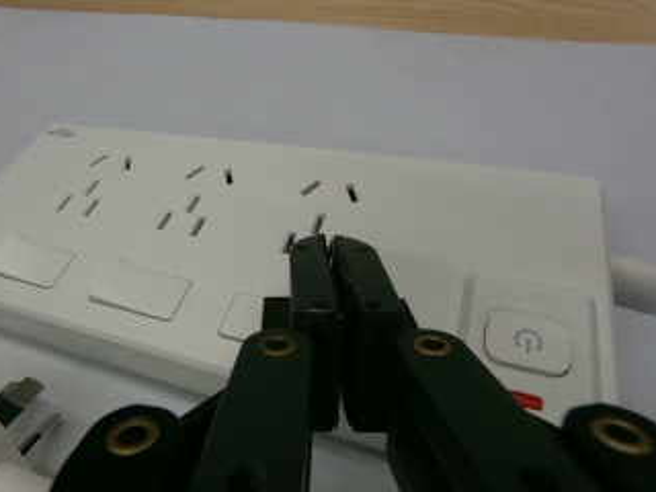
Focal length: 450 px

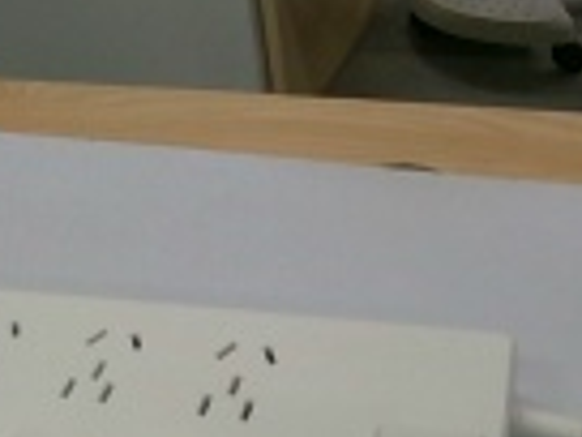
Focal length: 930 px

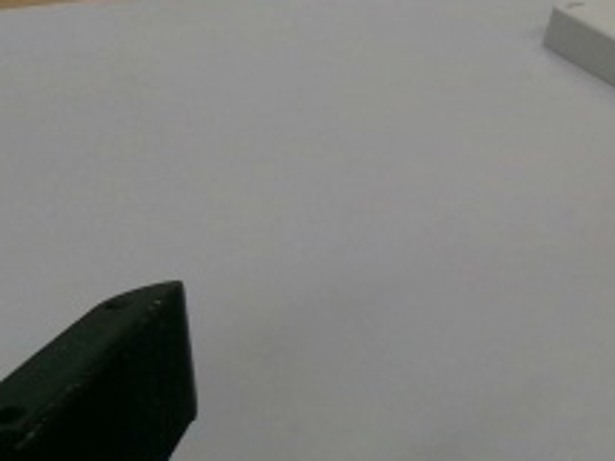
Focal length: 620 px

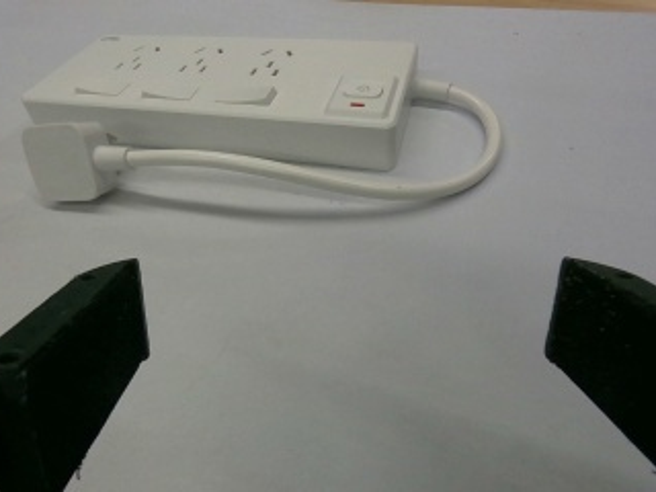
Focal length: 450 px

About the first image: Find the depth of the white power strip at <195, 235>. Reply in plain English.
Roughly 13.7cm.
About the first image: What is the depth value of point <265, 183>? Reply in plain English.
14.8cm, roughly.
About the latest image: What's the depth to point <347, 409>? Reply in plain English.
It's roughly 13.5cm from the lens.
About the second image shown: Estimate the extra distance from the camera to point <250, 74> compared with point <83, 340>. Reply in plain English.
Point <250, 74> is 129.2cm farther back.
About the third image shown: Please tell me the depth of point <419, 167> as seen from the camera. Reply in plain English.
The camera is 27.2cm from point <419, 167>.
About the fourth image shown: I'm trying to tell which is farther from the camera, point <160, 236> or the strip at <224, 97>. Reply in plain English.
It would be the strip at <224, 97>.
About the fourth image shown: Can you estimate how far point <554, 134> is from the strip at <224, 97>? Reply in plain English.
approx 16.4cm
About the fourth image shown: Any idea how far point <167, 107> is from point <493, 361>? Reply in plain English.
Around 18.8cm, point to point.
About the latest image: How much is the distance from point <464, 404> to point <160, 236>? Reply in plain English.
That's roughly 13.7cm.
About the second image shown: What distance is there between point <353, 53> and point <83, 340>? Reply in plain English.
It comes to 174.2cm.
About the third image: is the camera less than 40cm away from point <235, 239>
Yes.
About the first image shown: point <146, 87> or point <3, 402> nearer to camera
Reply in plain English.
Looks like point <3, 402>.
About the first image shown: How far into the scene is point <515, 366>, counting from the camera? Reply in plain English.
About 10.1cm.
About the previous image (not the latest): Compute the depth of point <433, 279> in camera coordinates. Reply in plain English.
It's roughly 22.1cm from the lens.
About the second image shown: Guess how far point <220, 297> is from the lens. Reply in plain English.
Its depth is about 34.4cm.
